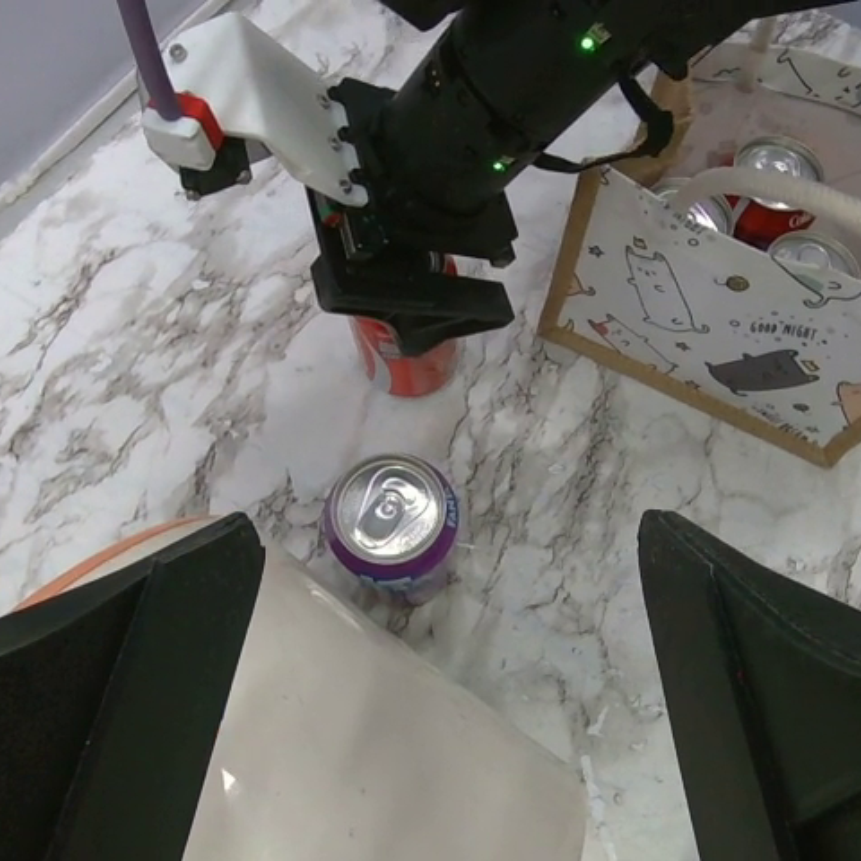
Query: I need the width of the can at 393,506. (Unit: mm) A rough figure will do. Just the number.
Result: 64
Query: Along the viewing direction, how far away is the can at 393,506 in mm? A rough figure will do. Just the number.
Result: 332
